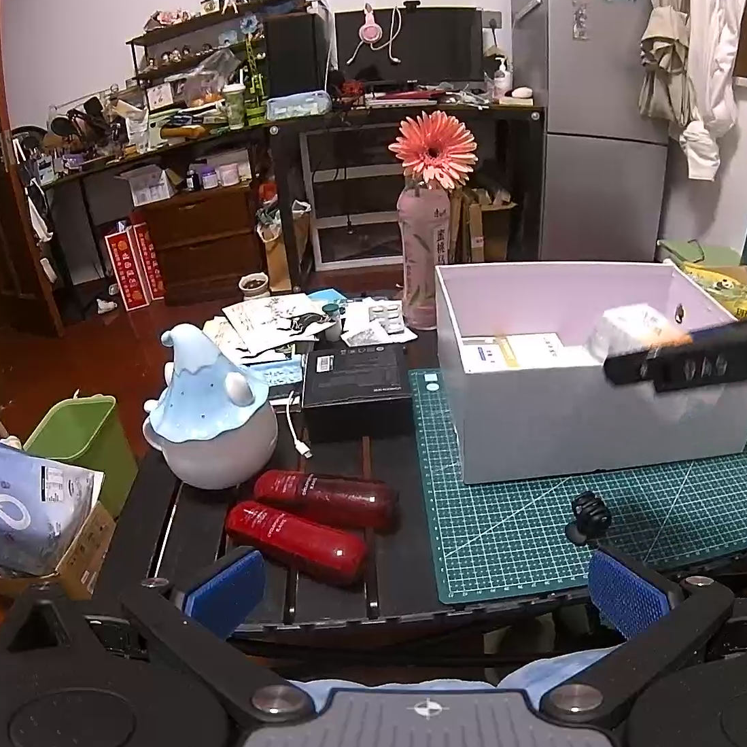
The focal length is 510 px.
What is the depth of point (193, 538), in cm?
38.9
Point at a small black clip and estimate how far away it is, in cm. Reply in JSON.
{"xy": [591, 523], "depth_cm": 36.1}
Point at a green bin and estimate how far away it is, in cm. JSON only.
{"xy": [73, 422], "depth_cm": 105.4}
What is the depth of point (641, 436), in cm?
41.1
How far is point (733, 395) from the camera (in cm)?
39.1
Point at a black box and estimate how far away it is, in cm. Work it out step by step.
Pixel: (356, 391)
Opposite edges: (303, 397), (409, 388)
Size in pixels = √((409 - 303)² + (397 - 388)²) = 106 px
Actual size ≈ 10.0 cm
Distance from the camera = focal length × actual size / size in pixels = 510 × 10.0 / 106 = 48.1 cm
